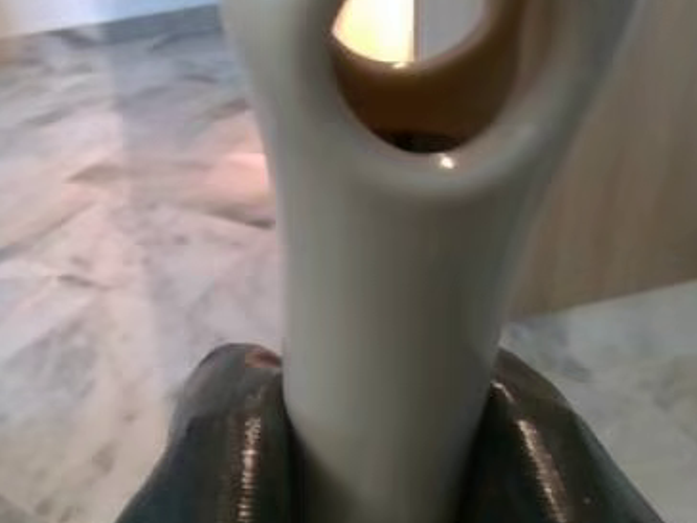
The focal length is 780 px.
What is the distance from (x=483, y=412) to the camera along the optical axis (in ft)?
0.246

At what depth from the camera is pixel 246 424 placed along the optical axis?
73 mm

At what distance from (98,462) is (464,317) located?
1.125m

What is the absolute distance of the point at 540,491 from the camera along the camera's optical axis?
2.51 inches

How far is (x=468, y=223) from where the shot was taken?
6.3cm

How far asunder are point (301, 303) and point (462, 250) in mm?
16

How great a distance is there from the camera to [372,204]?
6.1 cm

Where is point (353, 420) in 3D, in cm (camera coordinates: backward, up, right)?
(-7.3, -1.5, 0.1)

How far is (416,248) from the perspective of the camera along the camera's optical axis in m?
0.063

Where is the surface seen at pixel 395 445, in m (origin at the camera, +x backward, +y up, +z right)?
(-0.073, -0.017, 0.004)

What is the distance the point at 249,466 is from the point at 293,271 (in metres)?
0.018

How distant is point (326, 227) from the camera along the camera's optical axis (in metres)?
0.065

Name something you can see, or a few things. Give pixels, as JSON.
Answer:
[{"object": "dustpan handle", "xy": [412, 165]}]

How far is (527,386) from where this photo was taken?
0.265 feet
